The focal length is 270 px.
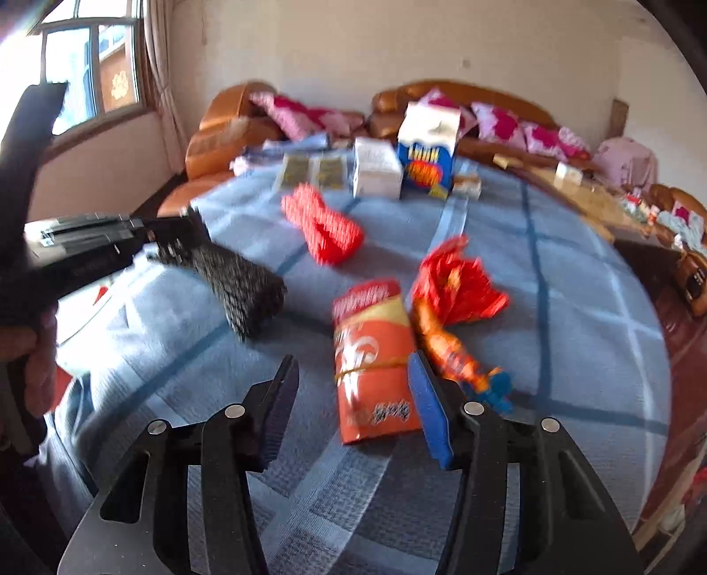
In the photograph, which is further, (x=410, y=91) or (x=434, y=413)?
(x=410, y=91)

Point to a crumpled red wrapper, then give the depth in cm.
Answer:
(455,282), 16.6 cm

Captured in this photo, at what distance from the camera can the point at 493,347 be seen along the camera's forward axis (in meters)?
0.155

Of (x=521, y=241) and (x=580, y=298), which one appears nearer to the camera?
(x=580, y=298)

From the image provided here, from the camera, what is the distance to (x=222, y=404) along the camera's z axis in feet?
0.414

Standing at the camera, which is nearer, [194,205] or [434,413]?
[434,413]

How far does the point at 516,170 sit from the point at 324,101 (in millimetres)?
1940

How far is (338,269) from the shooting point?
0.711ft

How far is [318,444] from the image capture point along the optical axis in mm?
115

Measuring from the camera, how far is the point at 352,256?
22.9 cm

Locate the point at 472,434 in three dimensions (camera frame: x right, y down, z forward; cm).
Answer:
(3.6, 4.2, 6.6)

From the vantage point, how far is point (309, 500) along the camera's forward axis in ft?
0.300

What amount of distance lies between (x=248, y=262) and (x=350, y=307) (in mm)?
69

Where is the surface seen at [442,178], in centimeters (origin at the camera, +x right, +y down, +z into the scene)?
(11.6, -14.0, 31.0)

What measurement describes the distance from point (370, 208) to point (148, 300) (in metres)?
0.240

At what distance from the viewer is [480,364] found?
146mm

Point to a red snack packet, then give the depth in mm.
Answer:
[375,354], 128 mm

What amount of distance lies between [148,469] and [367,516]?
0.289 feet

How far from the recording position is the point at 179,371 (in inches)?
5.39
